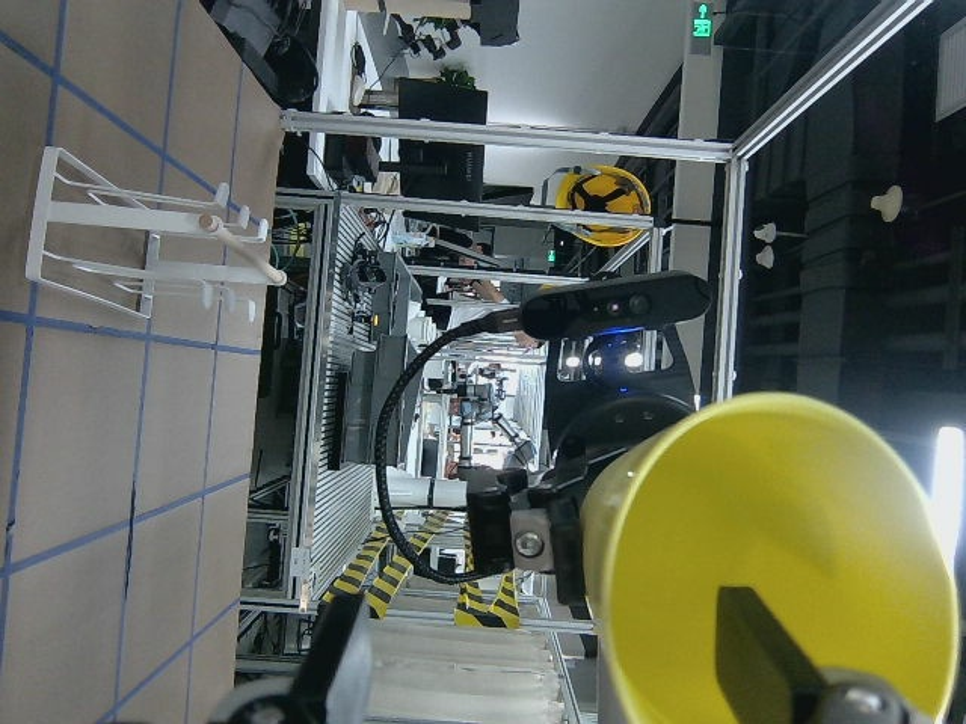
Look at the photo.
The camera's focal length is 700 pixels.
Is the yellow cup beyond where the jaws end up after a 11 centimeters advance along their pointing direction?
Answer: no
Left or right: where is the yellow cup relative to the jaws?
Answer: right
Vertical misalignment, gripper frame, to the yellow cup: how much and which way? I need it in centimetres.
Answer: up: 1.3 centimeters
